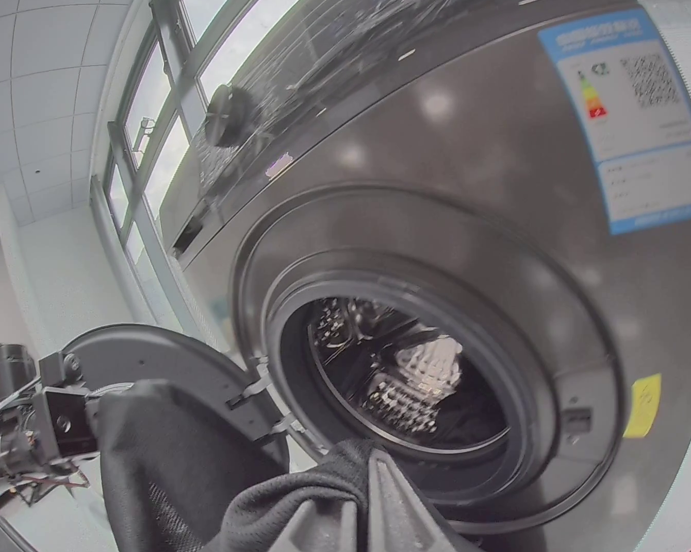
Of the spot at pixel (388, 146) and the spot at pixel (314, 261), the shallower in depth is the spot at pixel (388, 146).
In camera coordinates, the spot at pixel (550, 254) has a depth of 5 inches.
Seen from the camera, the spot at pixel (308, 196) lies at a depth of 8 inches.
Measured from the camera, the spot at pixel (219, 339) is 17 inches away.
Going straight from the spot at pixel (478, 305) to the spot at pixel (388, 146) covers 5 inches.
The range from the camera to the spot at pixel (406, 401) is 21 inches.
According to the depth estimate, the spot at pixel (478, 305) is 7 inches from the camera.
